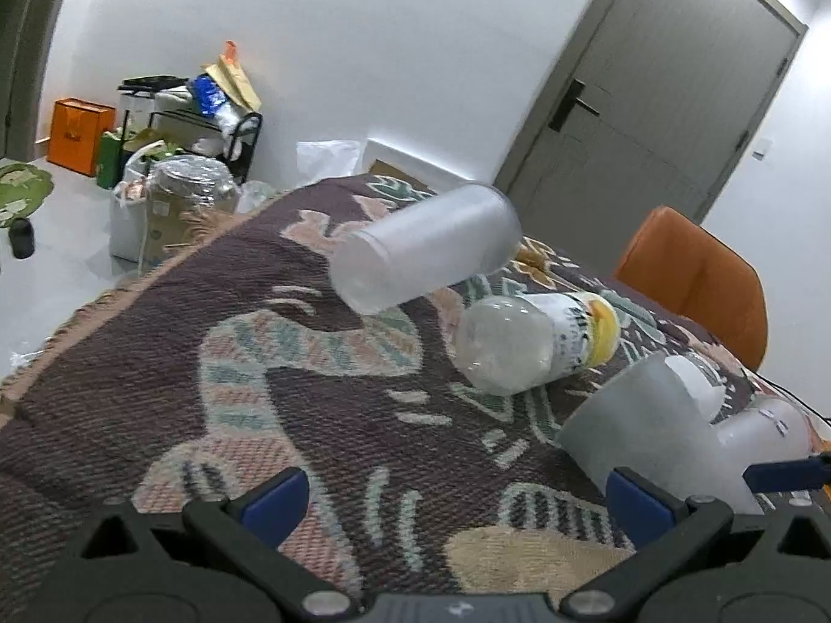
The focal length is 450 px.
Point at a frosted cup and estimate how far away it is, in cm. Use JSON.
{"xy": [448, 237], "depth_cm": 30.0}
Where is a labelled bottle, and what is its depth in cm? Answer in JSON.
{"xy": [512, 344], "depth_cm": 25.6}
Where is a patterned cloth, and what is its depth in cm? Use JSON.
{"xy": [228, 369], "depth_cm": 19.4}
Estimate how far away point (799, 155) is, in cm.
112.7
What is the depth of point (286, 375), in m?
0.213
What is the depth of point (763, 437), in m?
0.282
